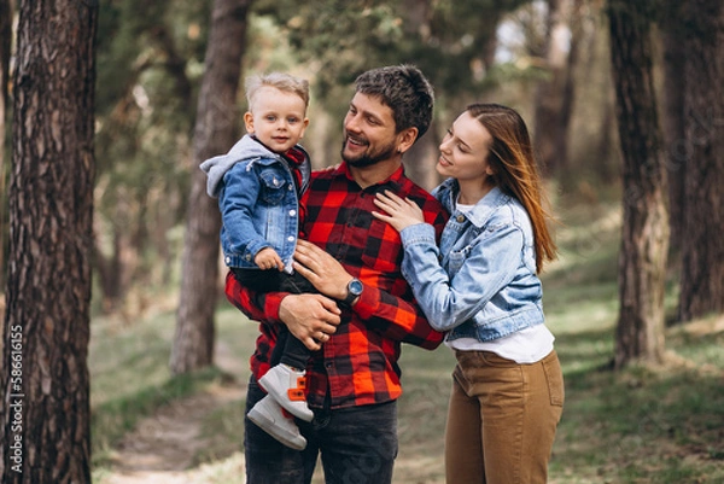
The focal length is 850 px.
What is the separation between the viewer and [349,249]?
323 cm

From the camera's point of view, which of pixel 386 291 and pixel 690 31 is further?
pixel 690 31

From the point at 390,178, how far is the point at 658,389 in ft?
16.8

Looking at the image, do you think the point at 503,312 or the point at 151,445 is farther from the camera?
the point at 151,445

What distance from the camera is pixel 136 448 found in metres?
7.98

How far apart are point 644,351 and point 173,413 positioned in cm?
501

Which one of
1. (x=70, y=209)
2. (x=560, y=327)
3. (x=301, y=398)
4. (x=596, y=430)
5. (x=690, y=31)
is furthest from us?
(x=560, y=327)

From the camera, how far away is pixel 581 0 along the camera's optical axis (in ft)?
34.9

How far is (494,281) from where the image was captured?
3.09m

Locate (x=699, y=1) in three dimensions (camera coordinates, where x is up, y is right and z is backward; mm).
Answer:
(2586, 3632, -9141)

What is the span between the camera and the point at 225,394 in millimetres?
10031

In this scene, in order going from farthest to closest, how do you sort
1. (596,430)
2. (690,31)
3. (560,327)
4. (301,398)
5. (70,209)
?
1. (560,327)
2. (690,31)
3. (596,430)
4. (70,209)
5. (301,398)

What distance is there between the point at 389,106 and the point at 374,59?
8.70 meters

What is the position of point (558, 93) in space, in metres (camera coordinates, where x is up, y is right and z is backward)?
(3.71, 4.90, -21.20)

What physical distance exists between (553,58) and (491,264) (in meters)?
18.3

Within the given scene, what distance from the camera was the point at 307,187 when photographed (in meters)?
3.37

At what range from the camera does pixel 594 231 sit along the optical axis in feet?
61.9

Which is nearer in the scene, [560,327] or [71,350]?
[71,350]

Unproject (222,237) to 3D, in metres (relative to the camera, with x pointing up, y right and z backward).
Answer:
(0.02, -0.52, -3.20)

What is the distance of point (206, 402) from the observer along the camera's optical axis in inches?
383

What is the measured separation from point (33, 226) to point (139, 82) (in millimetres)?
11206

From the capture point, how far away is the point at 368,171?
3332 millimetres

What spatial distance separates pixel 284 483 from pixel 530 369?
1030mm
